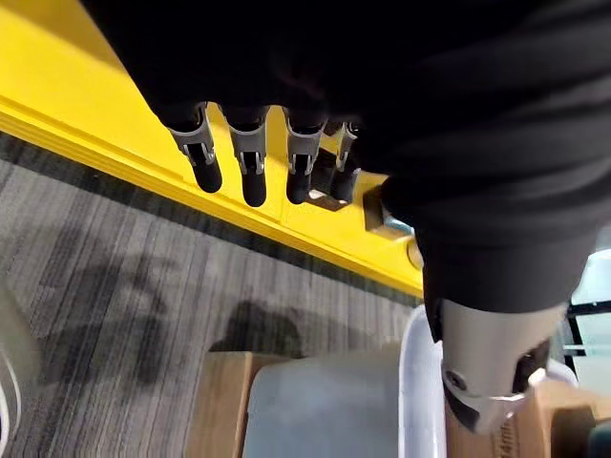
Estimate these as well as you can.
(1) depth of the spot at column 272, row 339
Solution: Close to 644 mm.
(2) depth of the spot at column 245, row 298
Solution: Close to 631 mm.
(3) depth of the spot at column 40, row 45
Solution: Close to 349 mm.
